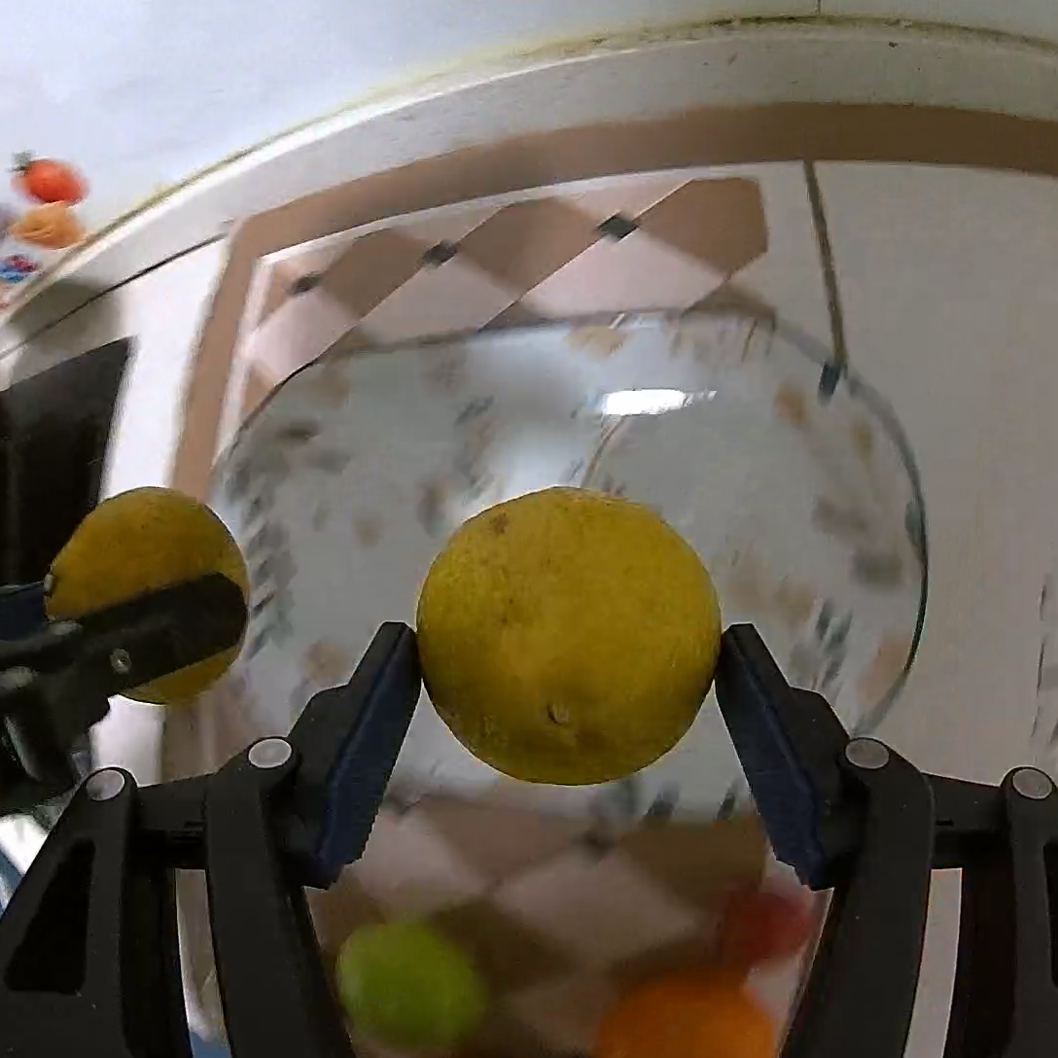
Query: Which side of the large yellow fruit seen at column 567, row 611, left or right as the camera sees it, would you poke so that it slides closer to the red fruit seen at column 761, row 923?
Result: left
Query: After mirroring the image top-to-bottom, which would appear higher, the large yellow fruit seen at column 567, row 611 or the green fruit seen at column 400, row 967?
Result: the green fruit
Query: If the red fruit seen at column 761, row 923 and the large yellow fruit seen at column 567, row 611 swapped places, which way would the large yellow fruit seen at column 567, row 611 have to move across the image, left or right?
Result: right
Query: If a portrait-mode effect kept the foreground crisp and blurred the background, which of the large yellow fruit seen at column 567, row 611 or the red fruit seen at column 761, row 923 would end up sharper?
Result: the large yellow fruit
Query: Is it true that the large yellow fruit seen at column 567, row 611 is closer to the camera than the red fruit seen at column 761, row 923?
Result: yes
